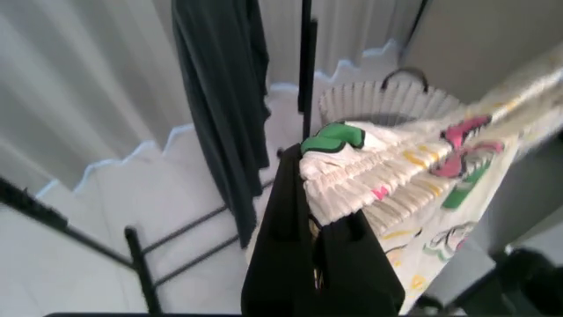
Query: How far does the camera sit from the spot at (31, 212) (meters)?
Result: The depth of the spot at (31, 212) is 0.60 m.
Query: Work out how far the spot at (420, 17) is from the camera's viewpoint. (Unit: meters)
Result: From where the picture was taken, the spot at (420, 17) is about 1.57 m away.
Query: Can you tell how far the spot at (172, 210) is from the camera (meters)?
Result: The estimated depth of the spot at (172, 210) from the camera is 1.20 m.
